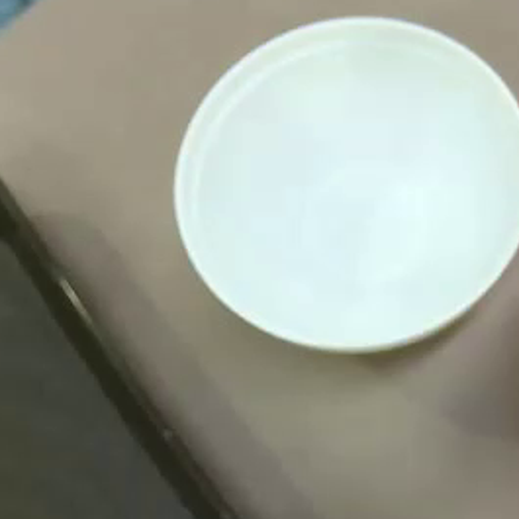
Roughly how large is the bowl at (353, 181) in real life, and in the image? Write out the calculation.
True span ≈ 11.8 cm
Edges: (200, 106), (510, 261)
Span in the image = √((510 - 200)² + (261 - 106)²) = 347 px
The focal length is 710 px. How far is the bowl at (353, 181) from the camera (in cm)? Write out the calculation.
Depth = focal length · true span / span in the image = 710 · 11.8 / 347 = 24.1 cm
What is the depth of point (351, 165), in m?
0.25
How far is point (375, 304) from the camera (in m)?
0.24
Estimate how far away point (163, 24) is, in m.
0.29
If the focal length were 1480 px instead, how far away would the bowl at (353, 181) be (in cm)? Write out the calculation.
Depth = focal length · true span / span in the image = 1480 · 11.8 / 347 = 50.3 cm
